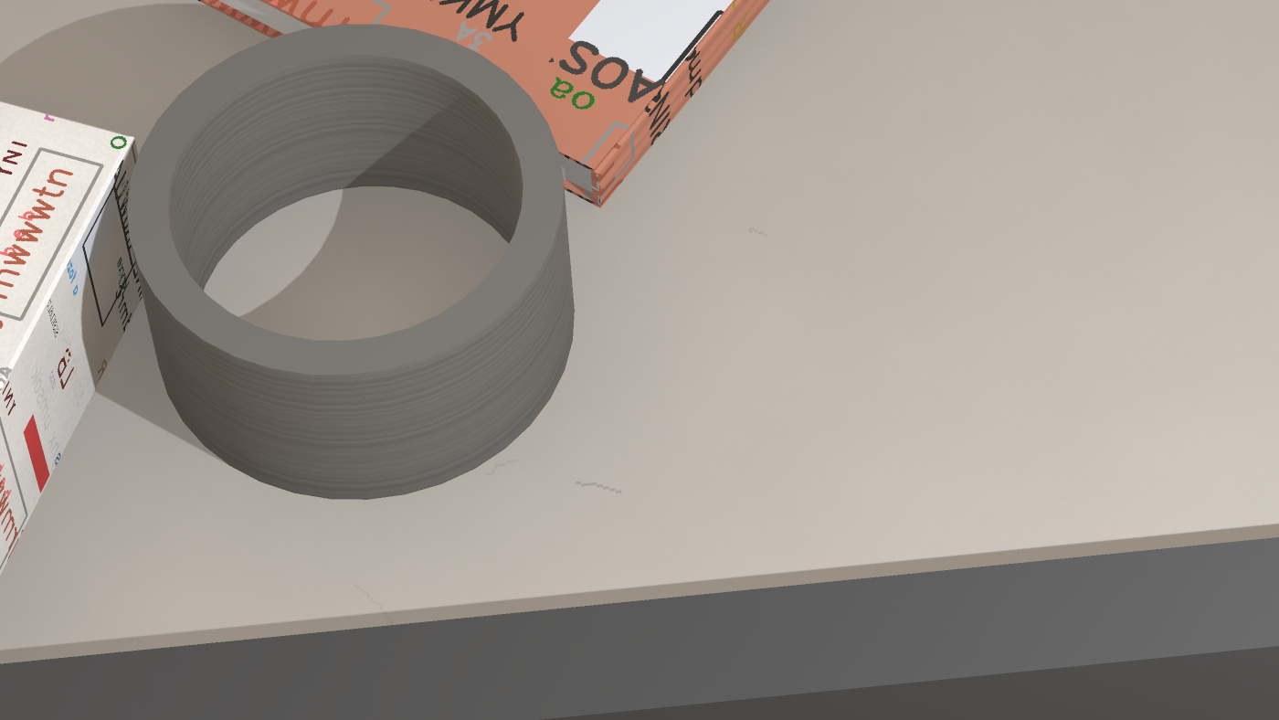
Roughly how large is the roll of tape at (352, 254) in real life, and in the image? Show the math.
Real size ≈ 10.5 cm
Opposite edges: (321, 26), (385, 496)
Size in the image = √((385 - 321)² + (496 - 26)²) = 474 px
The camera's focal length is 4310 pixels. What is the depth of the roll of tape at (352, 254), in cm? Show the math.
Distance from the camera = focal length · real size / size in the image = 4310 · 10.5 / 474 = 95.5 cm
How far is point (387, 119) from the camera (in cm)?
95.8
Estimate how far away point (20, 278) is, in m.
0.910
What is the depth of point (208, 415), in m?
0.926
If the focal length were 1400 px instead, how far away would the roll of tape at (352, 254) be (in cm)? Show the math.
Distance from the camera = focal length · real size / size in the image = 1400 · 10.5 / 474 = 31.0 cm
